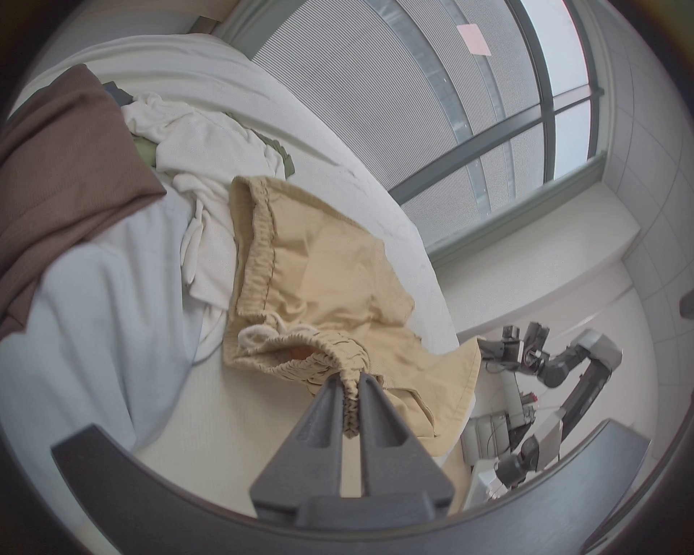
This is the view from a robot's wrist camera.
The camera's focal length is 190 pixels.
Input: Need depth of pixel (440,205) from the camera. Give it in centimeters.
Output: 144.4
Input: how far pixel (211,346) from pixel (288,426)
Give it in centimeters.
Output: 10.5
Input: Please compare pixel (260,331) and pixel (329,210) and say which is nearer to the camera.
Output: pixel (260,331)
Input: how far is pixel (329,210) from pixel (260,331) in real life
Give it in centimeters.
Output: 27.1
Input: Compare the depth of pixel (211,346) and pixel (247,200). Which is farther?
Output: pixel (247,200)
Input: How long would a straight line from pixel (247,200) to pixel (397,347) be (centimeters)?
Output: 34.0
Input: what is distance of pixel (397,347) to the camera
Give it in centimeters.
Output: 34.5
